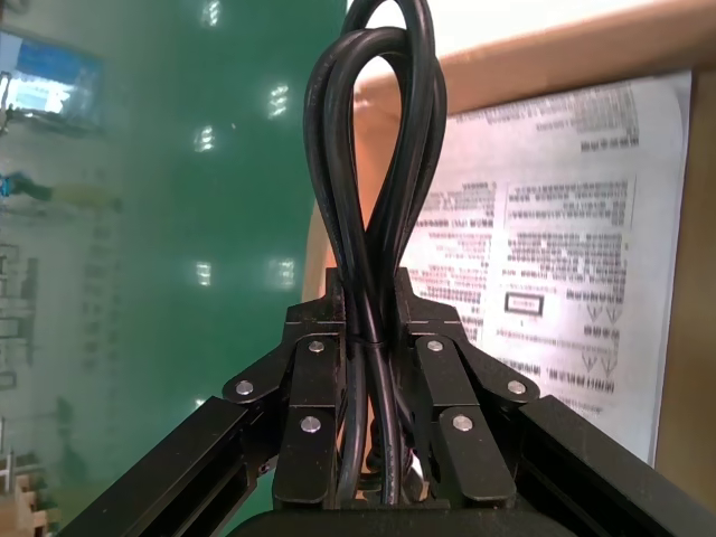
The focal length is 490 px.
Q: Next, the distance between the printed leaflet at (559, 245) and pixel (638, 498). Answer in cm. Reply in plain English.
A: distance from the printed leaflet at (559, 245) to pixel (638, 498) is roughly 15.7 cm
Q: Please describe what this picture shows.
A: A black gripper is positioned around a looped and bundled black cable, with a glossy green surface on the left and an open brown box containing a printed sheet on the right.
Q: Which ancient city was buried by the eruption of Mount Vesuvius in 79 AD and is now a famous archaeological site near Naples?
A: The city was Pompeii.
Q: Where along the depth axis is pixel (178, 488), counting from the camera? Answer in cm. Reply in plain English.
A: The scene depth at pixel (178, 488) is 8.1 cm.
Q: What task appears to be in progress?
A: Handling a bundled cable near a box.
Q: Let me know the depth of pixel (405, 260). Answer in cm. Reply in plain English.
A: The z-distance from the camera to pixel (405, 260) is 28.6 cm.
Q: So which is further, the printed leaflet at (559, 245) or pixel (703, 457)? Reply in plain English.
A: Of the printed leaflet at (559, 245) and pixel (703, 457), the more remote from the camera is the printed leaflet at (559, 245).
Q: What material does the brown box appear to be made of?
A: Cardboard.
